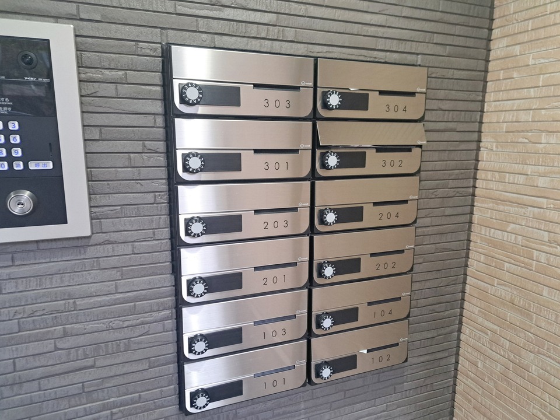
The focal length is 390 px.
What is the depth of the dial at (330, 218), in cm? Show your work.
Endpoints: (329, 208), (329, 225)
True span ≈ 3.7 cm
Span in the image = 225 − 208 = 17 px
Depth = focal length × true span ÷ span in the image = 390 × 3.7 ÷ 17 = 84.9 cm
